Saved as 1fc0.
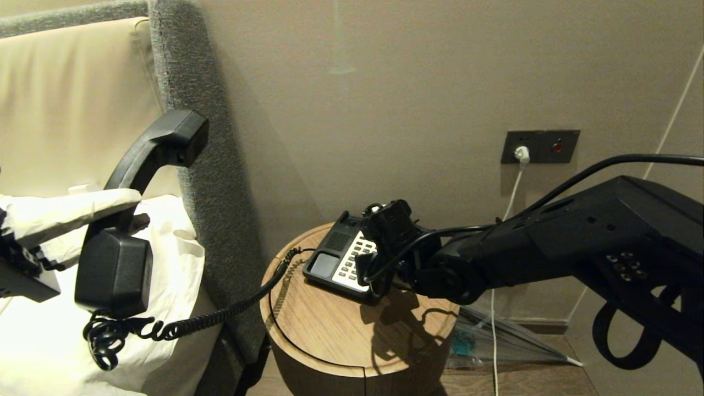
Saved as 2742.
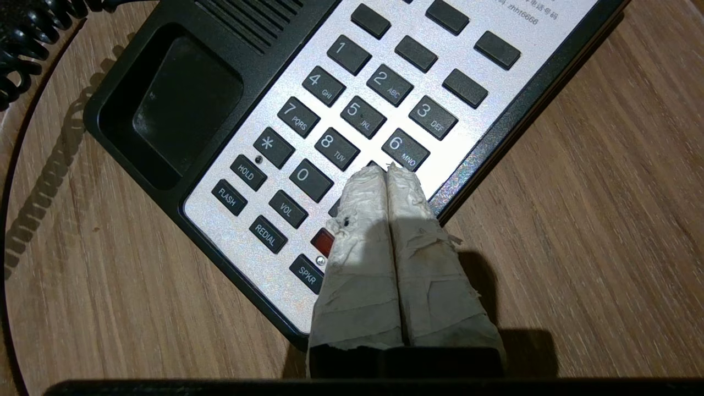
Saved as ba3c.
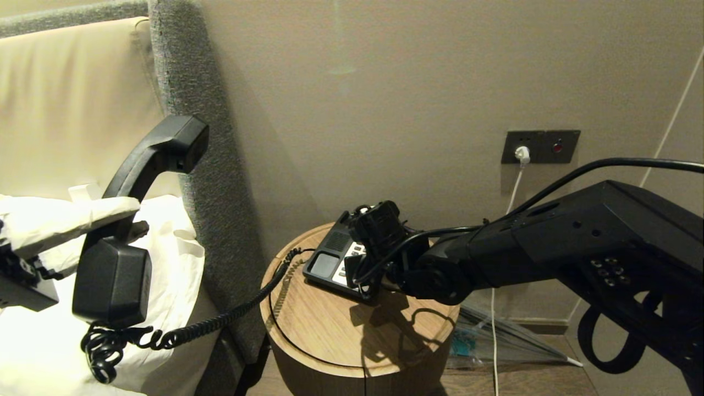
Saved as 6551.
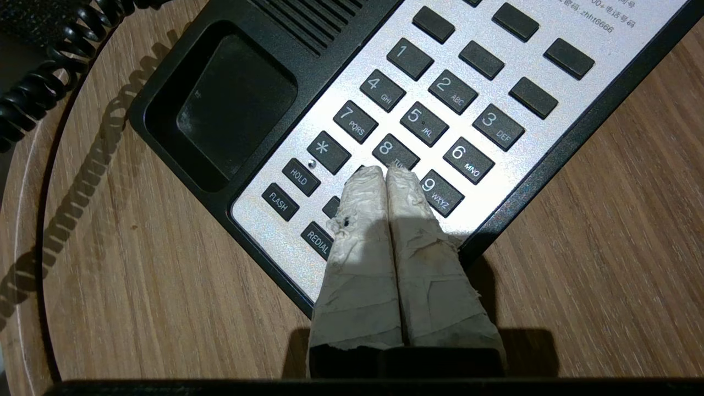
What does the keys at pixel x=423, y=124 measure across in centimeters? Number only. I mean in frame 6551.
1.0
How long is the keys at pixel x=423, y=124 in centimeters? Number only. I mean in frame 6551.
1.5
